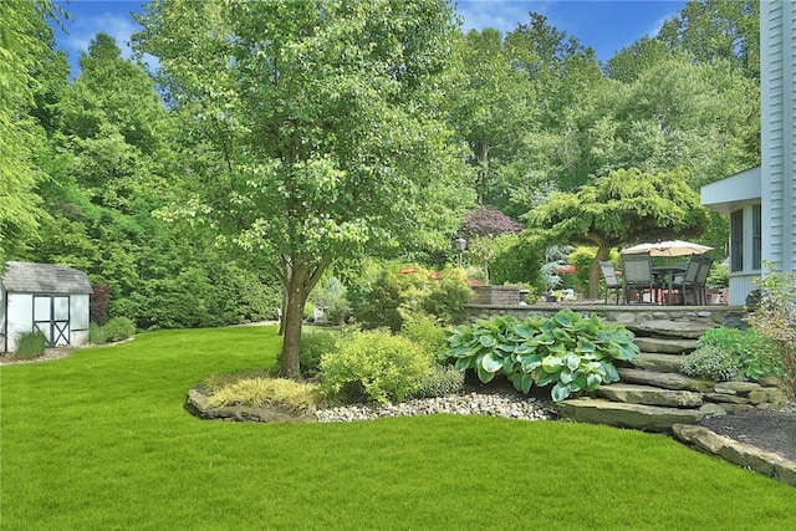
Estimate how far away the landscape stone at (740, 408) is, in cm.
555.9
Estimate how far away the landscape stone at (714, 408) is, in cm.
552.7
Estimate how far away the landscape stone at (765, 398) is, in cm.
564.1
